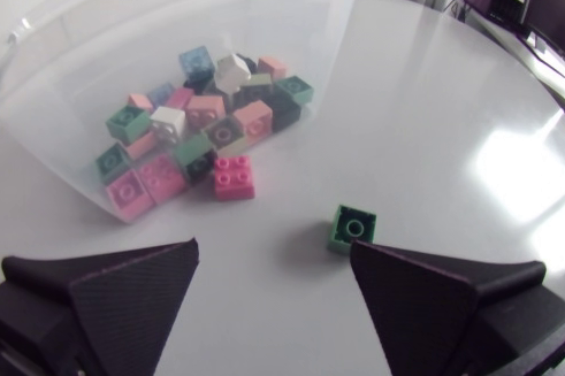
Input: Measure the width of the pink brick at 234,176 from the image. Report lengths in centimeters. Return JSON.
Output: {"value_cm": 3.0}
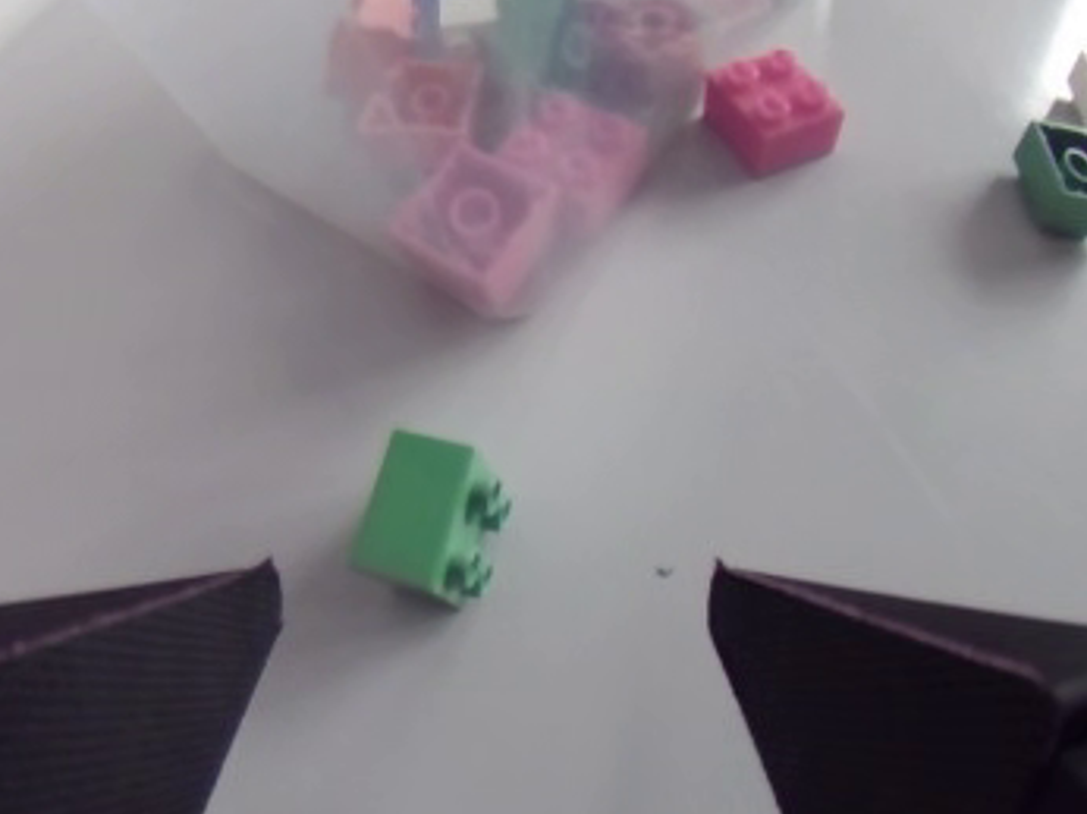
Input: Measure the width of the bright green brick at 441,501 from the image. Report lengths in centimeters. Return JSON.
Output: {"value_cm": 2.5}
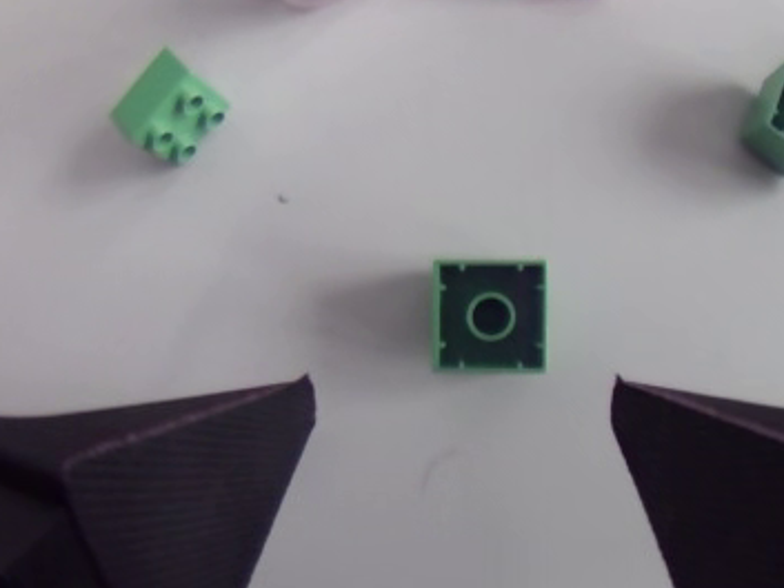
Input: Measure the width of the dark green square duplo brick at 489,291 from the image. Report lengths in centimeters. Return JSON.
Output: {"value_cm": 3.0}
